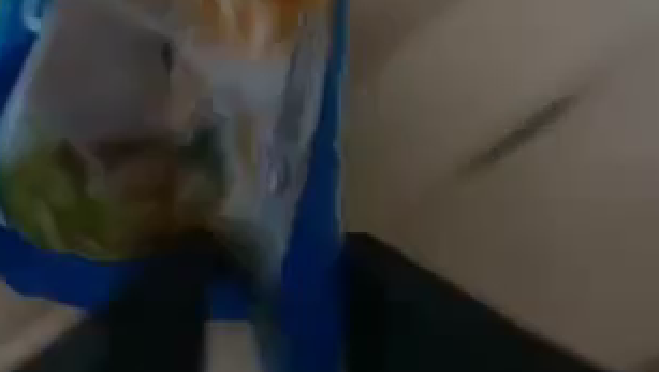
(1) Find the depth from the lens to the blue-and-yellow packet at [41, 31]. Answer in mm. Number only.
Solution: 96
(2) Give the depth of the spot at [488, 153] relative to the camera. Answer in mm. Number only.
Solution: 102
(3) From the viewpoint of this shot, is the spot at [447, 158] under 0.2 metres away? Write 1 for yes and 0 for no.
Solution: 1
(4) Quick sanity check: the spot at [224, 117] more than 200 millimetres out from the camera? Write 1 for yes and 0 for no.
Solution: 0
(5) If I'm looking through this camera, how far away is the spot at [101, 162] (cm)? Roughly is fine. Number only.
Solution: 10
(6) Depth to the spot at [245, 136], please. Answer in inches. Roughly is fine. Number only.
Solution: 4
